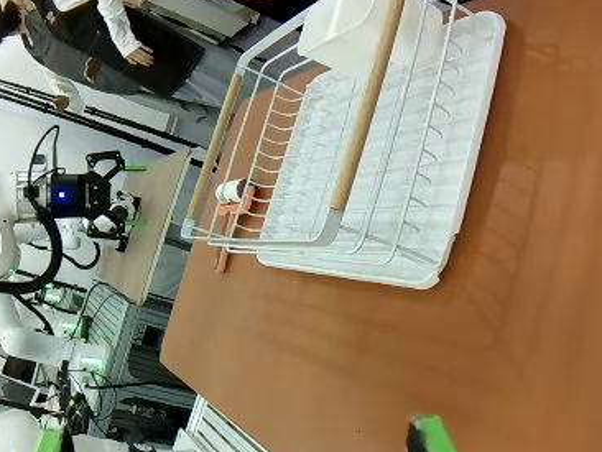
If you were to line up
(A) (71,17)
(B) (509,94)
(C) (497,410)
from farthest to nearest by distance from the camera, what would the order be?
(A) (71,17) → (B) (509,94) → (C) (497,410)

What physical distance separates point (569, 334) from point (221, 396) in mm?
603

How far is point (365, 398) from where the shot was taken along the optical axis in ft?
1.966

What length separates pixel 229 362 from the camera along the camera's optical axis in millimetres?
910

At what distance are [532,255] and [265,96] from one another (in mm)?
812

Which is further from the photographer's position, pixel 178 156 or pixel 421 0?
pixel 178 156

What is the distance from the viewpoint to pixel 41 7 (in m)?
1.967

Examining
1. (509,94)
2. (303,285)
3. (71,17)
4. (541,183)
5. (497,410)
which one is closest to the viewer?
(497,410)

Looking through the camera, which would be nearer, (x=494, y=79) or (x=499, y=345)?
(x=499, y=345)

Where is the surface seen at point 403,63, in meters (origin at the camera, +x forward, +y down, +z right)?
(0.743, -0.210, 0.133)

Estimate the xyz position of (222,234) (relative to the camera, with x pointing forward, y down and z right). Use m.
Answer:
(1.106, 0.015, -0.145)

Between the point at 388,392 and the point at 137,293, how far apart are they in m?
1.638

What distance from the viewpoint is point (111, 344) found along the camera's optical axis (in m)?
2.015

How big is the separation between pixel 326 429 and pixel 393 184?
29.1cm

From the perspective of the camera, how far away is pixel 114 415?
2097mm

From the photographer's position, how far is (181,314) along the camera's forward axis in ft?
3.843

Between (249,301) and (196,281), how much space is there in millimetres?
268

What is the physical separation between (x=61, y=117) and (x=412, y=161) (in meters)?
3.133

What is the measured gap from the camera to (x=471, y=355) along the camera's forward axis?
0.499 metres

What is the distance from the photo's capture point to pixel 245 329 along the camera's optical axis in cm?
89.6

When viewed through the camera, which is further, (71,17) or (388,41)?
(71,17)

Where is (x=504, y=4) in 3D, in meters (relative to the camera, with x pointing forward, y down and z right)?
(0.619, -0.254, 0.231)

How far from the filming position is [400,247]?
23.69 inches
